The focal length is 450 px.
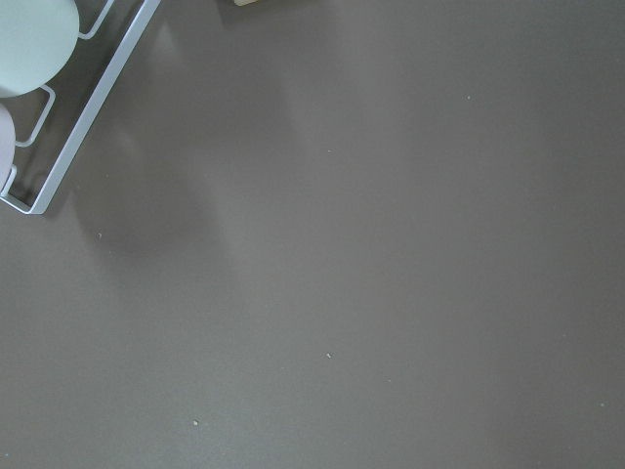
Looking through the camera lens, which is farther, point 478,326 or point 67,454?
point 67,454

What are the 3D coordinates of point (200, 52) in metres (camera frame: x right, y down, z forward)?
(-0.079, -0.130, 0.319)

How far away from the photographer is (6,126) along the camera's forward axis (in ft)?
0.770

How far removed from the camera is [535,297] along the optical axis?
30.9cm

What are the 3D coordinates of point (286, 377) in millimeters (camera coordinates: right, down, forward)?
(-19, 100, 323)

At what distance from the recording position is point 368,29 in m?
0.310

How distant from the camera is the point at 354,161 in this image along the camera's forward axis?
1.030ft

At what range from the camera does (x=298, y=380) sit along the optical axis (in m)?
0.323

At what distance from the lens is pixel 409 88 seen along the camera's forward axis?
309 mm

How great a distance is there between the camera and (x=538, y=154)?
30.5 cm

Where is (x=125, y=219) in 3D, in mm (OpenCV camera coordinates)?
(-135, -13, 328)

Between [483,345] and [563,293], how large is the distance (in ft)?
0.210

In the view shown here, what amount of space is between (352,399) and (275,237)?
0.126 meters

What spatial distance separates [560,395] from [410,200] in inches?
6.60

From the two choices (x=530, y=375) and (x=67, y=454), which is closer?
(x=530, y=375)

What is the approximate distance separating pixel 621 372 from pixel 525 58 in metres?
0.222

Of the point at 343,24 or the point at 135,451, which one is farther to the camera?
the point at 135,451

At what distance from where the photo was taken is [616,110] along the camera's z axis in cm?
30.0

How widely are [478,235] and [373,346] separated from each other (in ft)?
0.343

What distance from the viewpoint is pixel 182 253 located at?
32.6cm

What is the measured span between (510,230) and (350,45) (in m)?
0.166
